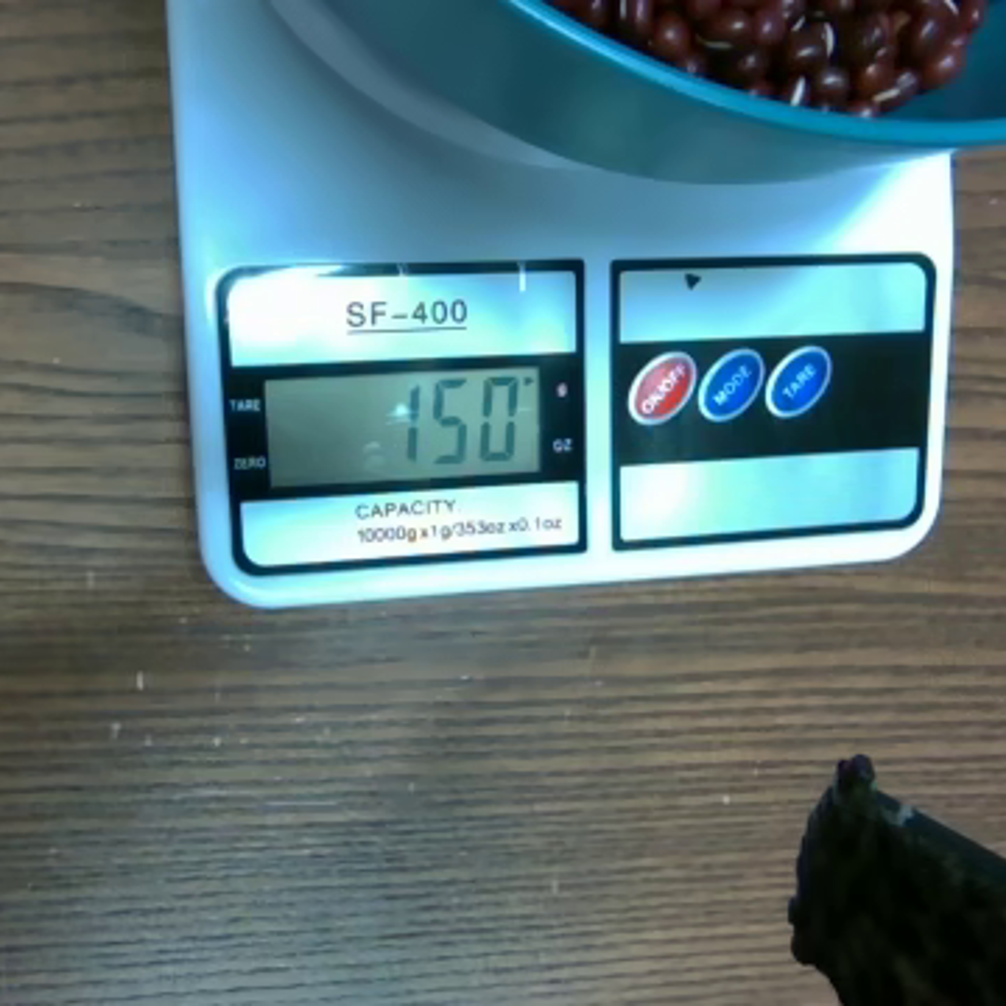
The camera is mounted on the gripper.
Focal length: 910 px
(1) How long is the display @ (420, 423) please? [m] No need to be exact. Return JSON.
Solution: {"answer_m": 0.05}
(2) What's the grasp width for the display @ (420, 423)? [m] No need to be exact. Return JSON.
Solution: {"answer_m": 0.02}
